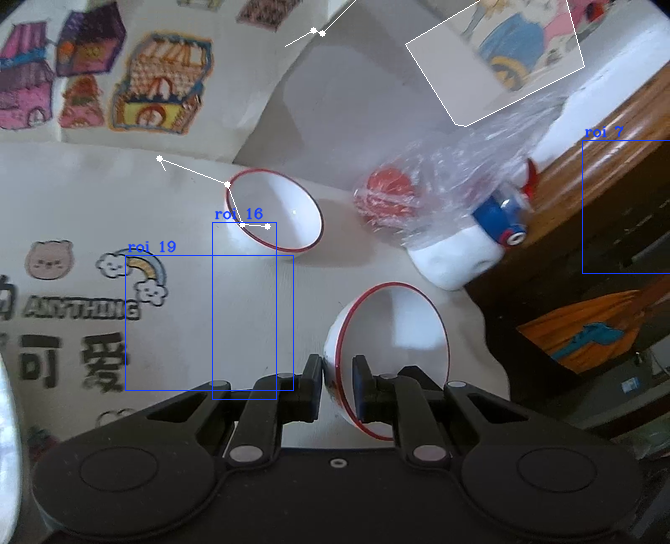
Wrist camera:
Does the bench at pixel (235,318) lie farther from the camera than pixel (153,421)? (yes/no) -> yes
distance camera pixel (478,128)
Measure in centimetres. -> The camera is 25.2 centimeters from pixel (478,128).
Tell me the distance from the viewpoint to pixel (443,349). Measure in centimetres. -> The depth is 17.9 centimeters.
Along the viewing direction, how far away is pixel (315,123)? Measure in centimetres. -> 28.8 centimeters, roughly.
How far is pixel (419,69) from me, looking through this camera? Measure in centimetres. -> The depth is 24.9 centimeters.
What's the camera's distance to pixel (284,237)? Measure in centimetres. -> The depth is 27.9 centimeters.
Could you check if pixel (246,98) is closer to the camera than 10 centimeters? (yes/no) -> no
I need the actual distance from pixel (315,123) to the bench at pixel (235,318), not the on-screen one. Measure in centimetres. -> Somewhere around 20.9 centimeters.
